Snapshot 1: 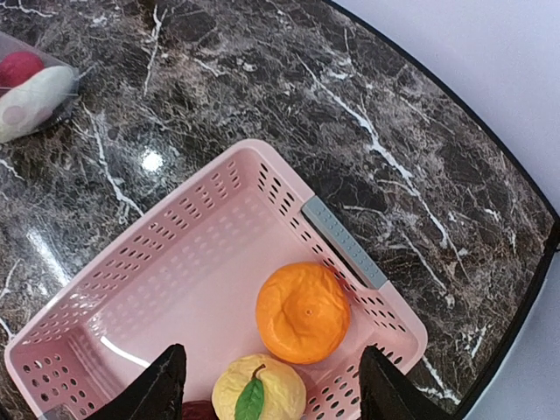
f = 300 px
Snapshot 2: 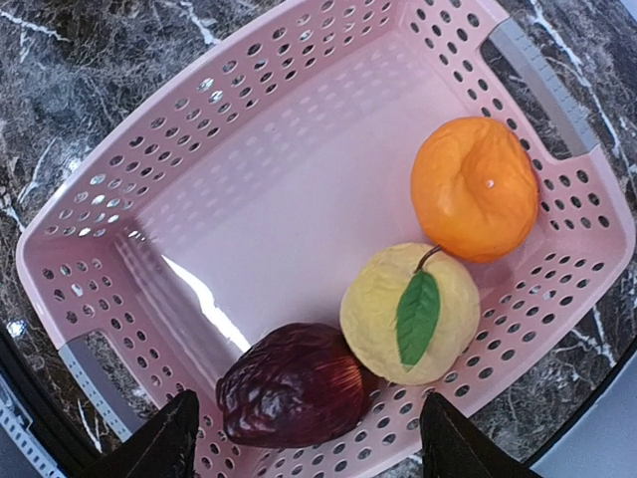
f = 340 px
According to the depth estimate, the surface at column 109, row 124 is nine inches from the camera.
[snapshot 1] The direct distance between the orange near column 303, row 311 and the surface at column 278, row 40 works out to twelve inches.
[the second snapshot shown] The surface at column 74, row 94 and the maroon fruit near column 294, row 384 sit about eleven inches from each other.
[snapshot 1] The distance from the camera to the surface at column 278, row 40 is thirteen inches.
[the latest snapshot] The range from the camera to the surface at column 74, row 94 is nine inches.
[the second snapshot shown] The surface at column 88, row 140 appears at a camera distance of nine inches.
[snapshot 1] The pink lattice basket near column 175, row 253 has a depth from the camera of eleven inches.
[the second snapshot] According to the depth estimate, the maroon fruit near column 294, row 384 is six inches from the camera.
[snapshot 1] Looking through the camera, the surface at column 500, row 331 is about eleven inches away.
